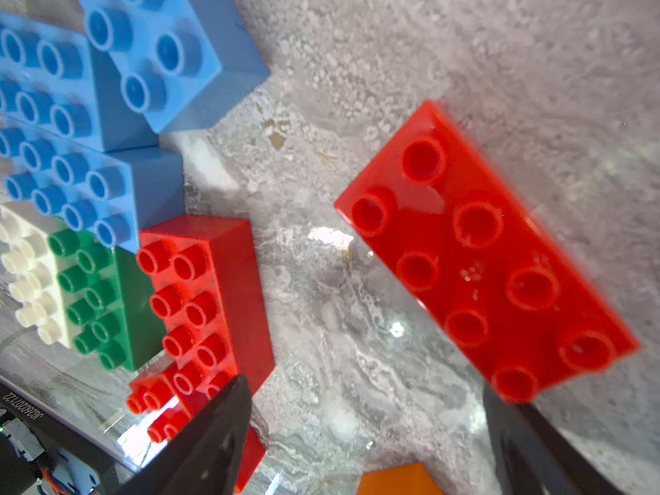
forward reach from the fingertips to the blue brick at (163, 17) ... 0.9 in
wrist-cam gripper alignment to the blue brick at (163, 17) ... Left 2.0 in, up 3.8 in
the green brick at (124, 332) L-R distance from jaws ... Left 4.0 in
